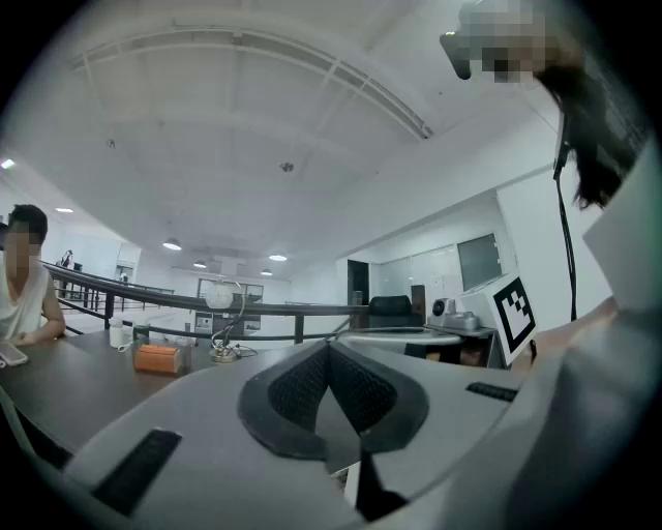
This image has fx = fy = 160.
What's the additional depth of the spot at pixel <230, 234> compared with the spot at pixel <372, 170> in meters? 1.75m
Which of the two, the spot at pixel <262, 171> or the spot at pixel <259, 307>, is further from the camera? The spot at pixel <262, 171>
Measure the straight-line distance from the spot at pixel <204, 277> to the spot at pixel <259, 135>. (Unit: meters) 5.83m
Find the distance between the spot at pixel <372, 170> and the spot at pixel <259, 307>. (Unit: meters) 3.13m
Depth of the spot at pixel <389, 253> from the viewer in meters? 4.41m
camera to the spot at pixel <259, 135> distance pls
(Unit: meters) 2.02m
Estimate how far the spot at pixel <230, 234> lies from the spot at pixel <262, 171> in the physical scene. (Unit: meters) 2.73m
